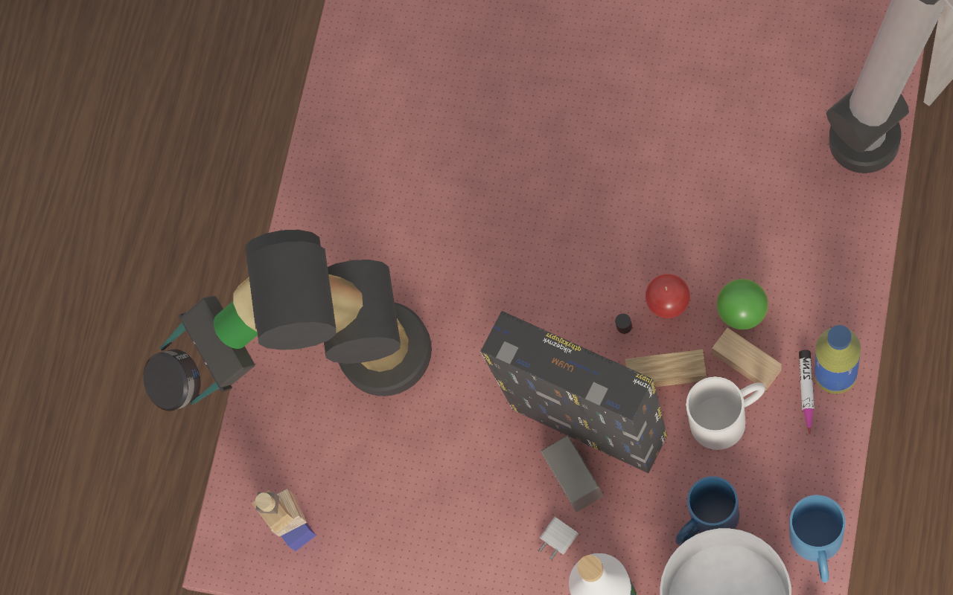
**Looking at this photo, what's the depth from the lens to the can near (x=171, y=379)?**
258 cm

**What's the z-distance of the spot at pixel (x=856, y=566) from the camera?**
336 cm

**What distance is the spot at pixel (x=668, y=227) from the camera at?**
263 cm

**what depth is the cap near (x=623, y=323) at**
257 cm

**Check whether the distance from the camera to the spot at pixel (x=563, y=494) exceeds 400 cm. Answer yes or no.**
no

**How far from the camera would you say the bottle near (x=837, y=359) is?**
239 cm

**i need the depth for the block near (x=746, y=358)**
252 cm

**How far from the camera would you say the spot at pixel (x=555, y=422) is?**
251 cm

